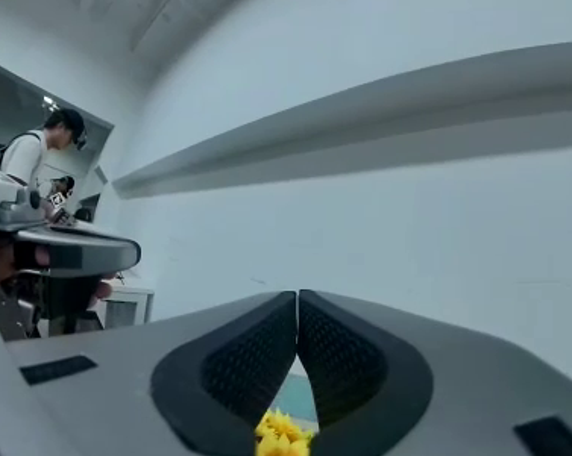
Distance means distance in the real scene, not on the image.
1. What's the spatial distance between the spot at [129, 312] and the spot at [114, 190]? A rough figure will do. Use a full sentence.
The spot at [114, 190] lies at a distance from the spot at [129, 312] of about 166 cm.
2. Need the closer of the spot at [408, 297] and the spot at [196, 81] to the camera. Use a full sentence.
Of the spot at [408, 297] and the spot at [196, 81], nearest the camera position is the spot at [408, 297].
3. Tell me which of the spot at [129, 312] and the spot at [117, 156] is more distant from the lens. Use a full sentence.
Of the spot at [129, 312] and the spot at [117, 156], the camera is farther from the spot at [117, 156].
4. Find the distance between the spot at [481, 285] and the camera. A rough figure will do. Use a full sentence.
The distance from the camera to the spot at [481, 285] is 39 cm.
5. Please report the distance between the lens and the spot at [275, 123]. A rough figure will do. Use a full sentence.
The spot at [275, 123] has a depth from the camera of 68 cm.
